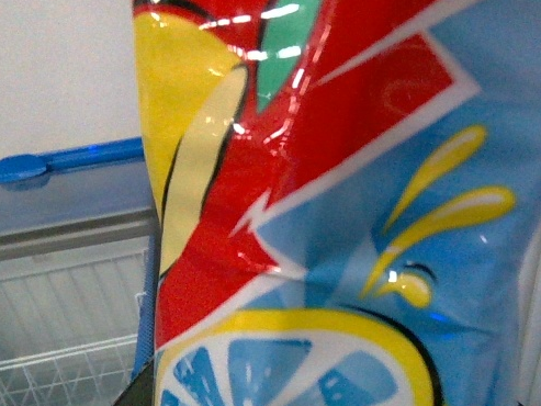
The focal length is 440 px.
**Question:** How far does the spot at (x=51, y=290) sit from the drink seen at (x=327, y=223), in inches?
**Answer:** 32.6 in

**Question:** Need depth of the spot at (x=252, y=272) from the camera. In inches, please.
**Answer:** 2.4 in

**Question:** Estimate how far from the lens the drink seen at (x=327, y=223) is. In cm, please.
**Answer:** 6.1 cm

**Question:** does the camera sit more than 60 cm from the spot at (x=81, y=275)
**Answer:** yes

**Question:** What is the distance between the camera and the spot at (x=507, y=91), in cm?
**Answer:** 6.3 cm

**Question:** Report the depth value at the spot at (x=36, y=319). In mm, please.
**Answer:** 785 mm

